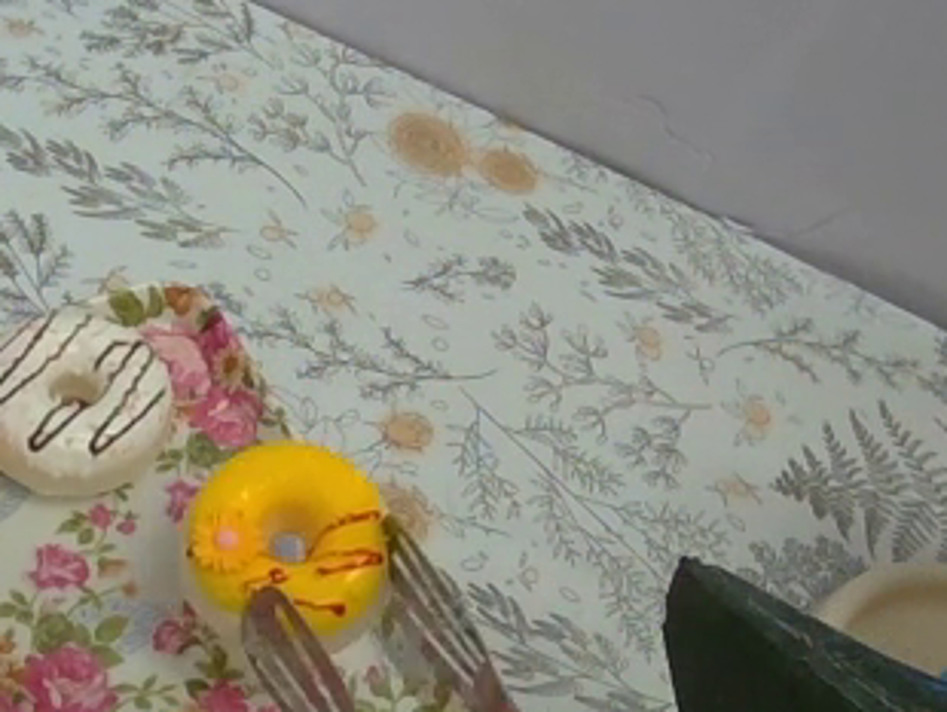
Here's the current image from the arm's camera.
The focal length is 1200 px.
Should the camera pan left to bring the yellow donut near [270, 496] to the centre of the shot?
[A] yes [B] no
=> [A] yes
Counting the white donut near [71, 395] and the yellow donut near [270, 496], how many lie further right in the image than the yellow donut near [270, 496]: one or none?
[A] one [B] none
=> [B] none
